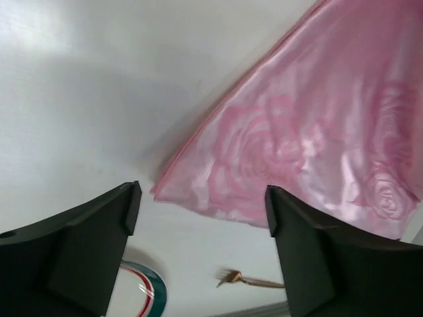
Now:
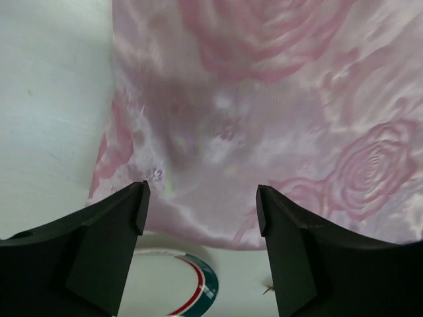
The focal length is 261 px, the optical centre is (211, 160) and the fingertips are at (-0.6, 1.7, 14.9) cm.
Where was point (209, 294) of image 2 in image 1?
[159, 299]
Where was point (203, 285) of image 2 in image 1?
[152, 292]
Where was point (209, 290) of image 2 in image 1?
[158, 296]
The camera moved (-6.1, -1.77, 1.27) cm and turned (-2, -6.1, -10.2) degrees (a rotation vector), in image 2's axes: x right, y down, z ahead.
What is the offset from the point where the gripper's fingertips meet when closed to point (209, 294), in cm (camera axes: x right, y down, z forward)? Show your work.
Match in image 1: (159, 299)
Lens distortion: small
Without the rotation = (159, 299) rotated by (2, 6.1, 10.2) degrees = (166, 276)
Parallax in x = 166 - 209 = -43 px
Pixels from centre = 166 - 211 = -45 px
Depth = (focal length * move right - pixels from centre * move ahead) / parallax = (261 * (-6.1) - (-45) * 1.27) / (-43) = (-1592.1 - (-57.15)) / (-43) = -1534.95 / (-43) = 35.7 cm
Right of the camera = (x - centre x) * depth / focal length = (209 - 211) * 35.7 / 261 = -0.3 cm
Down from the camera = (y - centre y) * depth / focal length = (294 - 160) * 35.7 / 261 = 18.3 cm
Offset = (right, down, depth) - fingertips = (-0.3, 18.3, 35.7) - (-0.6, 1.7, 14.9) = (0.3, 16.6, 20.8) cm
Between the fingers? no
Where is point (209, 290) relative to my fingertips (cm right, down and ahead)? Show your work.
Match in image 1: (158, 296)
Lens distortion: small
Without the rotation = (158, 296) rotated by (2, 6.1, 10.2) degrees = (165, 273)
Parallax in x = 165 - 209 = -44 px
Pixels from centre = 165 - 211 = -46 px
Depth = (focal length * move right - pixels from centre * move ahead) / parallax = (261 * (-6.1) - (-46) * 1.27) / (-44) = (-1592.1 - (-58.42)) / (-44) = -1533.68 / (-44) = 34.9 cm
Right of the camera ~ -0.3 cm
Down from the camera ~ 17.6 cm
Offset = (right, down, depth) - fingertips = (-0.3, 17.6, 34.9) - (-0.6, 1.7, 14.9) = (0.3, 15.9, 20.0) cm
Between the fingers? no
